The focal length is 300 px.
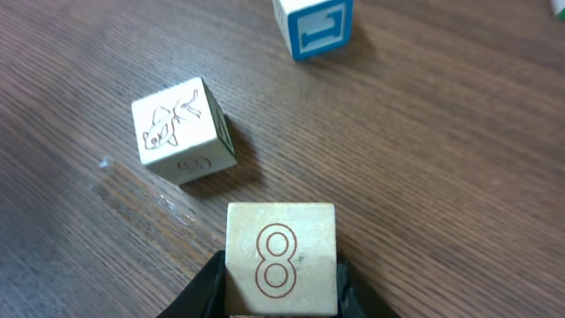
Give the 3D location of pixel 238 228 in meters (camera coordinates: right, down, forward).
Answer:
(-0.012, 0.019, 0.083)

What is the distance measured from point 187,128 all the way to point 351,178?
0.227ft

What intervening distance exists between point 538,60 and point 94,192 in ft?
0.70

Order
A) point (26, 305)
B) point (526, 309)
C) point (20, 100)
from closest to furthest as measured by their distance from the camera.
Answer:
point (526, 309) < point (26, 305) < point (20, 100)

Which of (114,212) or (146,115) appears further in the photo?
(114,212)

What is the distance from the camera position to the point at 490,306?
10.4cm

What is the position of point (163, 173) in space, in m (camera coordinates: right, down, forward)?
(-0.047, 0.006, 0.117)

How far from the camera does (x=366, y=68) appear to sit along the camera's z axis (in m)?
0.14

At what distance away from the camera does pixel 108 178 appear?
0.14 m

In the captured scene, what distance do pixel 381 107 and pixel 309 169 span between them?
0.144 feet

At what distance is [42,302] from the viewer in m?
0.12

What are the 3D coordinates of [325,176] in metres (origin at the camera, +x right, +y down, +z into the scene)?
(0.018, 0.007, 0.128)

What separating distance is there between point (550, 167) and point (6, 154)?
0.25 metres

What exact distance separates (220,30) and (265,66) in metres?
0.04

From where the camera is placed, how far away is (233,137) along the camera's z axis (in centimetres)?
14.0

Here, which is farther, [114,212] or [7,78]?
[7,78]

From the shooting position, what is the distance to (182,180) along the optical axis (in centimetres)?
12.8

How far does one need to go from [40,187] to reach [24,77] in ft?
0.24

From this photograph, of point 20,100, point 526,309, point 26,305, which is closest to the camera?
point 526,309

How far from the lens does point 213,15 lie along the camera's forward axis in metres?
0.17

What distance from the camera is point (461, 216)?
0.12 m

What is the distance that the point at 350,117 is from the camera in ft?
0.45
